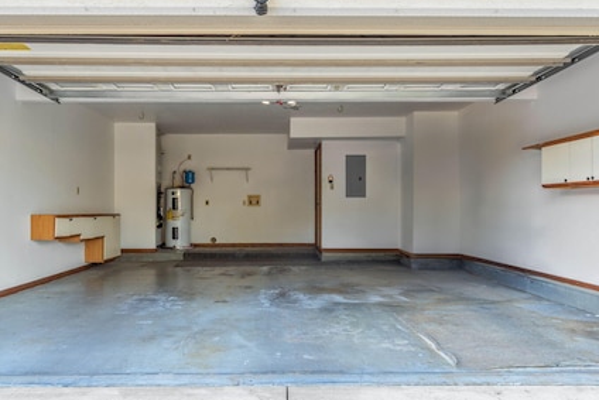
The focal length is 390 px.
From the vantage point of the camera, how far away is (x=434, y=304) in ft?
12.7

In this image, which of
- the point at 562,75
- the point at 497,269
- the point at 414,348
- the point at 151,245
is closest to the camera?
the point at 414,348

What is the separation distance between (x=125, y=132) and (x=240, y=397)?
6.65 metres

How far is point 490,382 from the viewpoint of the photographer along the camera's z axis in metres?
2.08

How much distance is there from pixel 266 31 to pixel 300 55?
3.53ft

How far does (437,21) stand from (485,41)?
489mm

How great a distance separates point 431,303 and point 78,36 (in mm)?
3665

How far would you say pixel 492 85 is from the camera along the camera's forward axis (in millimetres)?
4277

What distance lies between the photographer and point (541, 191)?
4452mm

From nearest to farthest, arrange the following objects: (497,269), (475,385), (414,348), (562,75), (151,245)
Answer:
(475,385) < (414,348) < (562,75) < (497,269) < (151,245)

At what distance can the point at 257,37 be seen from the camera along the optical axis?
2274 mm

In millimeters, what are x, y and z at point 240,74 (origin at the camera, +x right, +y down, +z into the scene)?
(-551, -1156, 3652)

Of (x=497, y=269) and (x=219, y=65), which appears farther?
(x=497, y=269)

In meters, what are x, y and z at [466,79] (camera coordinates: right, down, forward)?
(1.63, -1.17, 3.97)

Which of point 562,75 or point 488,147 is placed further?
point 488,147

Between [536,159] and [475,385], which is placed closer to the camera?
[475,385]

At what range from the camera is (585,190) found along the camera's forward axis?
3.83 m

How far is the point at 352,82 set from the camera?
391cm

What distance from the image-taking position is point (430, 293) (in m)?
4.43

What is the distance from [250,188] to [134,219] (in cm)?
265

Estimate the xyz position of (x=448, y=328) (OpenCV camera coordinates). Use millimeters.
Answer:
(1151, 1004, 3069)

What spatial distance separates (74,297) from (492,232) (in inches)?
207

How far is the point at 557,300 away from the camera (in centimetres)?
408
